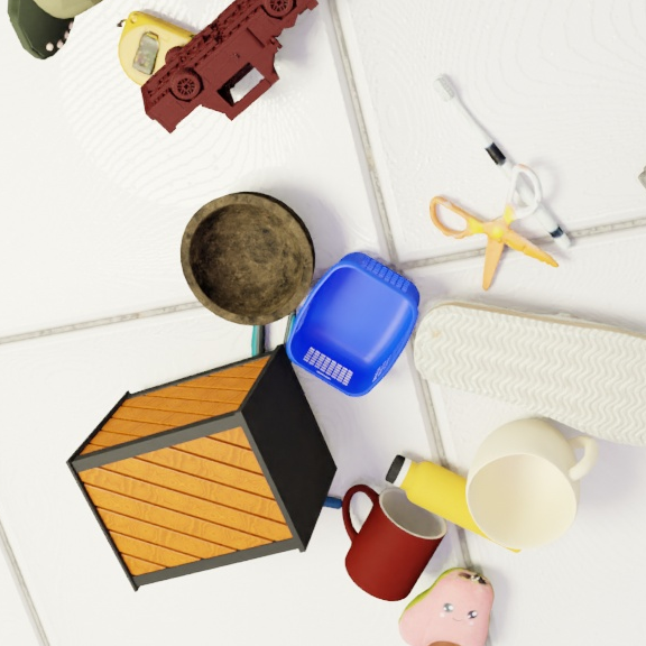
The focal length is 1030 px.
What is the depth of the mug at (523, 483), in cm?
92.6
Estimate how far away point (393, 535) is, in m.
0.966
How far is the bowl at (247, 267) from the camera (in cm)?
92.8
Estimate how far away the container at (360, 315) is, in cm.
93.1
